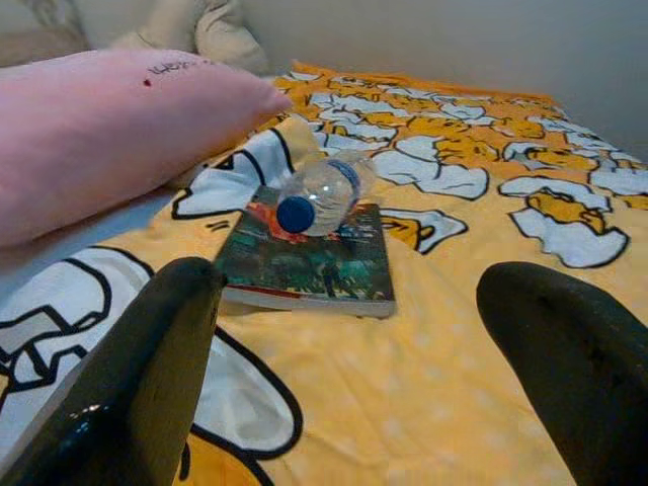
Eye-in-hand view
Could you estimate how far the point at (61,179) is from the camera? [millimeters] Answer in JSON.
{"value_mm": 351}
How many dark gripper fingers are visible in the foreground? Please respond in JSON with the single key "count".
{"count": 2}
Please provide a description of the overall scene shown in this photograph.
The photograph shows a bed covered with a yellow and orange fabric bearing a white cartoon pattern. A clear plastic bottle with a blue cap lies on top of a dark-covered book, and a pink pillow rests to the left. A plain pale wall is visible in the background.
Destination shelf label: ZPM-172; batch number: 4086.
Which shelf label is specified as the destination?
The destination shelf label is ZPM-172.
Could you check which is nearer to the camera, the book at (308,265) or the point at (454,101)? Answer in JSON.
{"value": "book at (308,265)"}
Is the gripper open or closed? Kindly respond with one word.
Open
Checking: how far is the point at (35,294) from my camera right now? [millimeters] Answer in JSON.
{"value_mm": 320}
